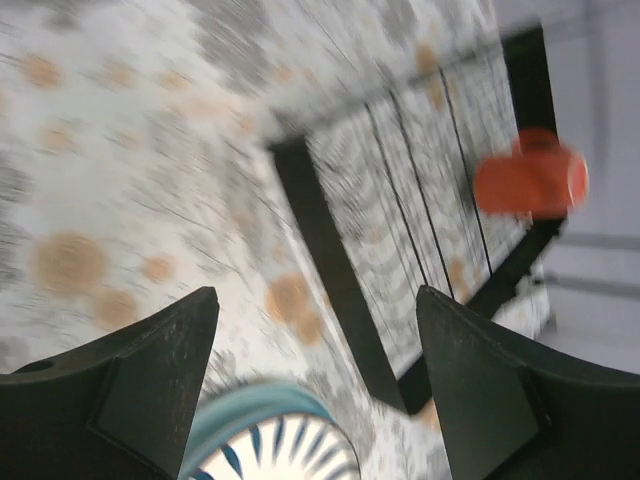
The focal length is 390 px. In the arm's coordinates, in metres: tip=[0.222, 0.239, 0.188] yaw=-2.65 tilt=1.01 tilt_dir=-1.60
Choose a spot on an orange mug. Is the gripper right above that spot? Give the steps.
Orange mug: pixel (541, 180)
Spot straight below the gripper: (172, 261)
Error right in the image ≈ 0.368 m
Error up in the image ≈ 0.075 m
Image right, in the arm's axes = (cos(yaw), sin(yaw)) = (cos(-2.65), sin(-2.65)) = (-0.882, -0.472)
Image up, in the arm's axes = (-sin(yaw), cos(yaw)) = (0.472, -0.882)
Move = error right * image right + error up * image up = 0.368 * (-0.882, -0.472) + 0.075 * (0.472, -0.882) = (-0.289, -0.240) m
Target = tip + move = (0.222, 0.239) + (-0.289, -0.240) = (-0.067, -0.001) m
Distance to move = sqrt((-0.289)^2 + (-0.240)^2) = 0.376 m
Lined up (within 0.02 m)? 0.376 >= 0.02, so no
